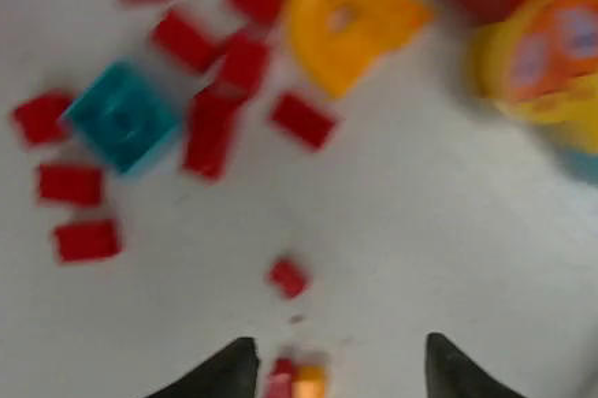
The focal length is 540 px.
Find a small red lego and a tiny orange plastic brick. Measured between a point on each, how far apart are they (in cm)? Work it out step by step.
Small red lego: at (294, 115), depth ≈ 20.7 cm
Tiny orange plastic brick: at (309, 386), depth ≈ 23.3 cm
Difference across the image ≈ 10.9 cm
Depth difference = 23.3 − 20.7 = 2.6 cm
Distance = √(difference across the image² + depth difference²) = √(10.9² + 2.6²) = 11.2 cm
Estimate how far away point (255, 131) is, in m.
0.218
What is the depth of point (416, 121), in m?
0.217
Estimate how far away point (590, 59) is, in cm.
17.4
